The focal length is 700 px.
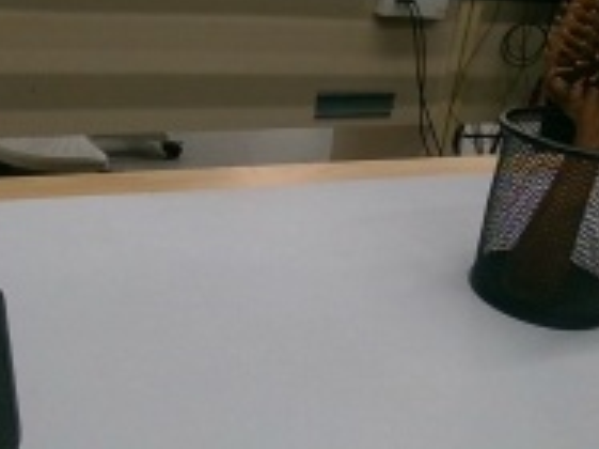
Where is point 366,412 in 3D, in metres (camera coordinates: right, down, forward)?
(0.028, 0.080, 0.294)

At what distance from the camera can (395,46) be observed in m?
1.669

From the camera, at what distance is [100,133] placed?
4.952 feet

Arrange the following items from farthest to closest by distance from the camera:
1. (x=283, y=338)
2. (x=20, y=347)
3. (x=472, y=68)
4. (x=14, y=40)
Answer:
(x=472, y=68)
(x=14, y=40)
(x=283, y=338)
(x=20, y=347)

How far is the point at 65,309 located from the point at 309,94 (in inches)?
53.67

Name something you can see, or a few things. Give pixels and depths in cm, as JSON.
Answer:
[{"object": "wooden desk", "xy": [232, 52], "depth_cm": 153.4}]

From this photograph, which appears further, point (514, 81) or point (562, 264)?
point (514, 81)

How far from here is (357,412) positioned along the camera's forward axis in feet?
0.963

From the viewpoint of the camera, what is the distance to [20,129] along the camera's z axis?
143.9cm

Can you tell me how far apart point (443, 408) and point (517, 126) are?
0.558ft

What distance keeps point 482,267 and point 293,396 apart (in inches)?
6.03

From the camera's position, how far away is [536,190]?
36.3 cm

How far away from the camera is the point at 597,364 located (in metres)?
0.349

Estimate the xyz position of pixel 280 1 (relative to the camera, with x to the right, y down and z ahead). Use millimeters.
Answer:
(-43, -472, 1518)

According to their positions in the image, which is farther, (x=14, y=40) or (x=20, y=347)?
(x=14, y=40)

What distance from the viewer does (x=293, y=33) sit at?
5.129 ft

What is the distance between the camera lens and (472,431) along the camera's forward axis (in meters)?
0.290

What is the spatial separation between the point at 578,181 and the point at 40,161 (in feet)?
5.809
